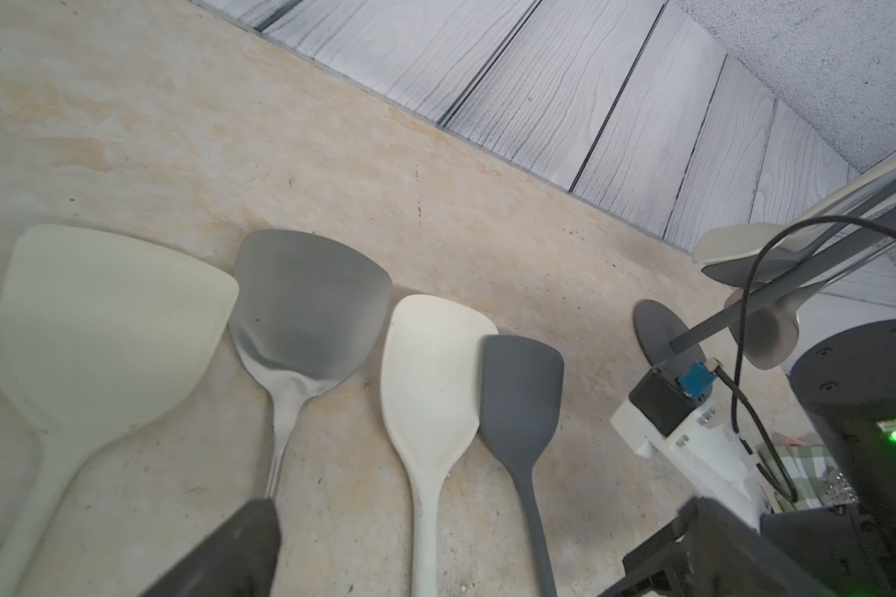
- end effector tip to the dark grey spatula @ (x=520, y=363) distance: 0.263 metres
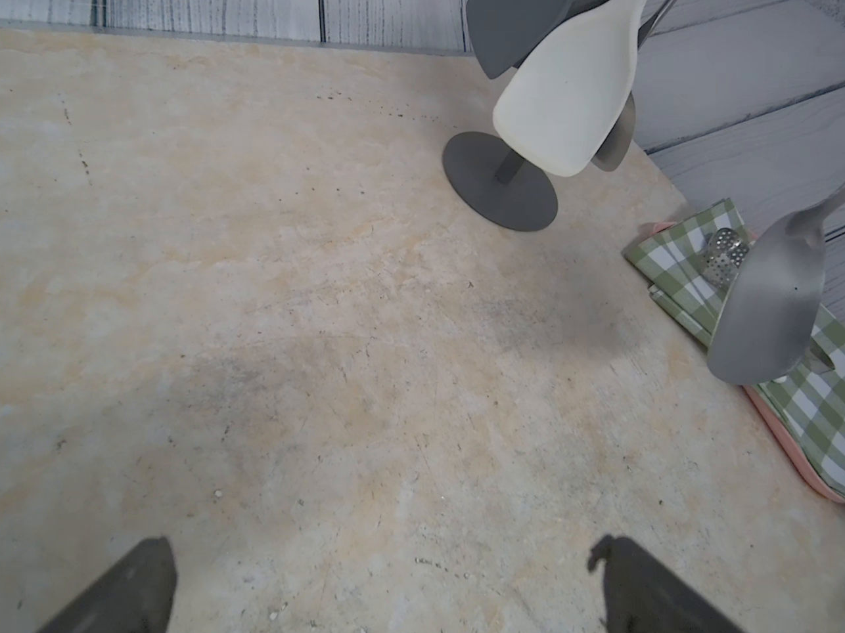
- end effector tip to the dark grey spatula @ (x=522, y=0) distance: 0.386 metres
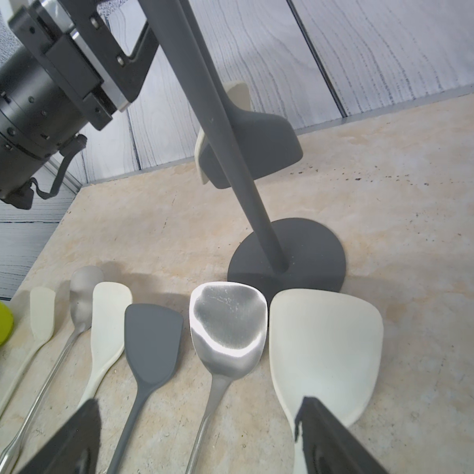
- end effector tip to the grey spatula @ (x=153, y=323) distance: 0.238 metres
